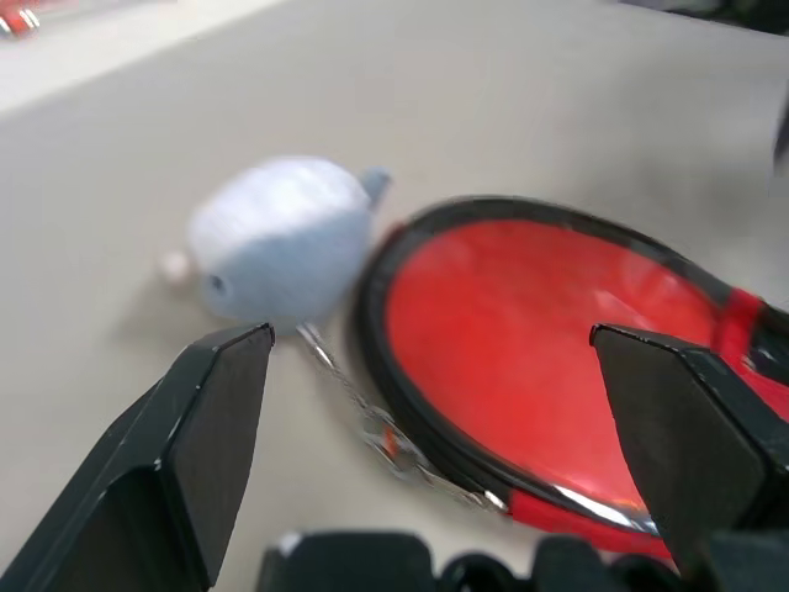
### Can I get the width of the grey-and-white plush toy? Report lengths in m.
0.068 m

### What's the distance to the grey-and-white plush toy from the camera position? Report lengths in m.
0.191 m

